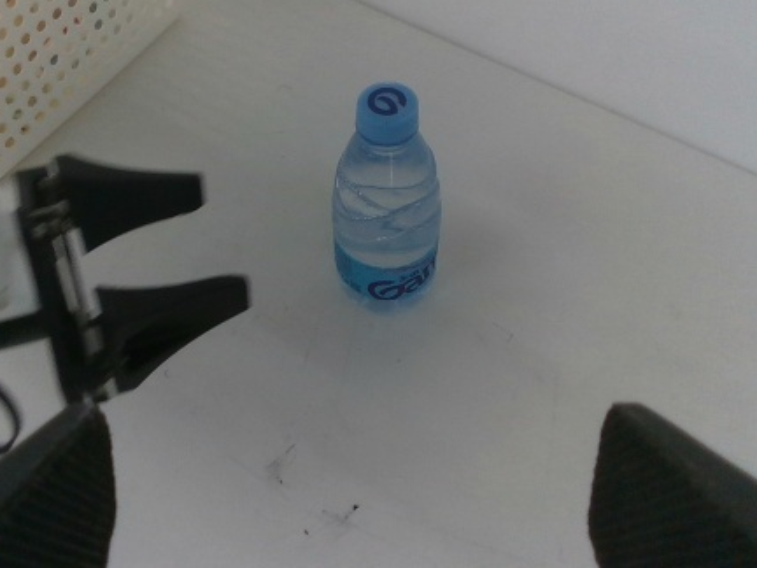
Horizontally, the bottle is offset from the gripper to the right.
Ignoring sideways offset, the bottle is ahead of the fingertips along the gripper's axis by thirty-one centimetres.
